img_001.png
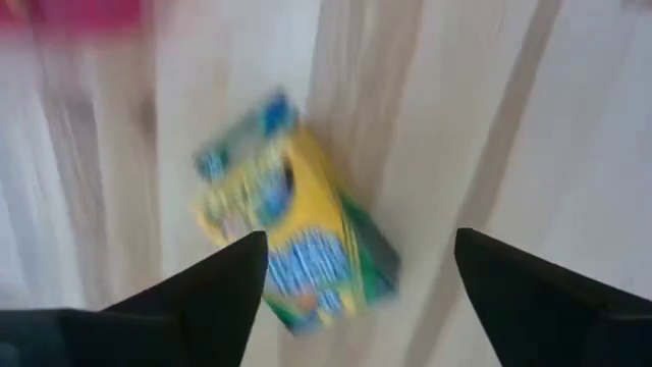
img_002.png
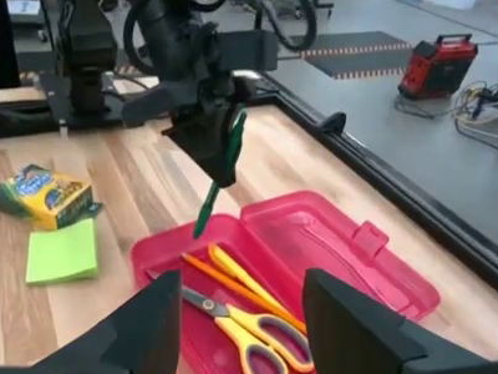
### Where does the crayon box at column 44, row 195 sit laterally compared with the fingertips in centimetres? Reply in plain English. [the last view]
It comes to 20.3 centimeters left.

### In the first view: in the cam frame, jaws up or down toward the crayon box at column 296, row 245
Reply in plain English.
Down from the camera's view.

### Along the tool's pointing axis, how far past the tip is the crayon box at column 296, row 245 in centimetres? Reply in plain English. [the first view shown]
Something like 4.3 centimeters.

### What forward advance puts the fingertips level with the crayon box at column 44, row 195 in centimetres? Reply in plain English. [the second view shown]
Looks like 37.6 centimeters.

